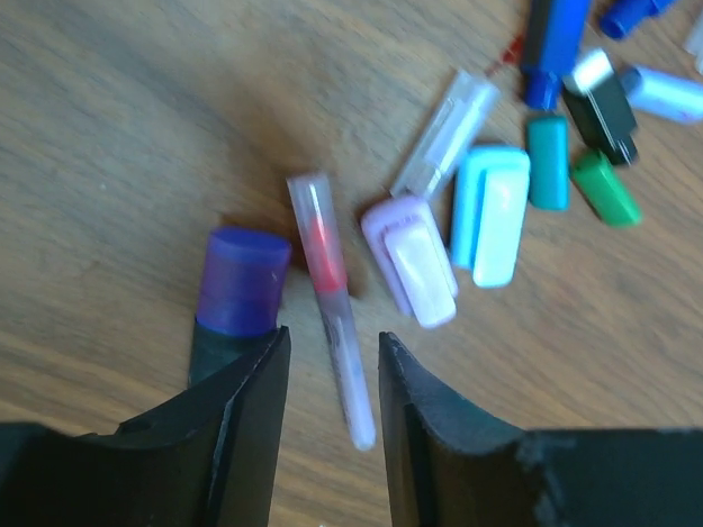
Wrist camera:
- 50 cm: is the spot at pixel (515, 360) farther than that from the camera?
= Nope
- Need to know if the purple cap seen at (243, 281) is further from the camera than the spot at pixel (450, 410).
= Yep
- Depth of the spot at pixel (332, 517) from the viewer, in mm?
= 216
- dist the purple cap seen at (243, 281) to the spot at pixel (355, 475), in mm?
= 122
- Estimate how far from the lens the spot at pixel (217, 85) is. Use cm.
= 12.8
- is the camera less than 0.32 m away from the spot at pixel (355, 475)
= Yep
